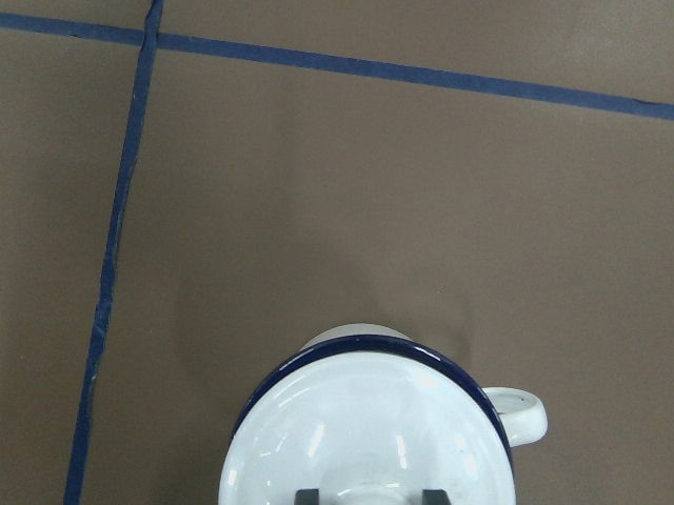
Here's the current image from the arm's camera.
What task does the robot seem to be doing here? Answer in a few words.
handling a white lid

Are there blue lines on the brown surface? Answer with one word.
Yes

Which of point (154, 368) and the lid at (368, 422) is at the greater distance from the camera?
Point (154, 368).

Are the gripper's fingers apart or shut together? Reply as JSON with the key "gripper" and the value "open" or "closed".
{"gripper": "open"}

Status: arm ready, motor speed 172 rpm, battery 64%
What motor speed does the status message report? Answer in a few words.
172 rpm

distance camera point (257, 96)
Round it.
About 30 cm.

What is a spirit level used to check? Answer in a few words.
whether a surface is level

